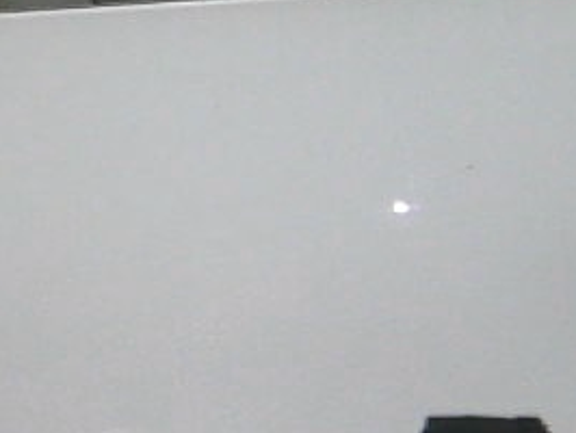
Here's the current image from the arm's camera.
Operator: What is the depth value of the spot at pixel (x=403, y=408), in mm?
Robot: 493 mm
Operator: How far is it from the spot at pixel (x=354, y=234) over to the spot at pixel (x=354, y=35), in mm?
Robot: 228 mm
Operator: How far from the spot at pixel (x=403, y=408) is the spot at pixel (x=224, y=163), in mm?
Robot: 220 mm
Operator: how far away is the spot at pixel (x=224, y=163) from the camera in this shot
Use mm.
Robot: 654 mm
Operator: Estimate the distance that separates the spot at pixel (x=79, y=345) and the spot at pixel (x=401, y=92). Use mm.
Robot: 295 mm
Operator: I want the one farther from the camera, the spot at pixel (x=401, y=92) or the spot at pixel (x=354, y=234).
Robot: The spot at pixel (x=401, y=92)
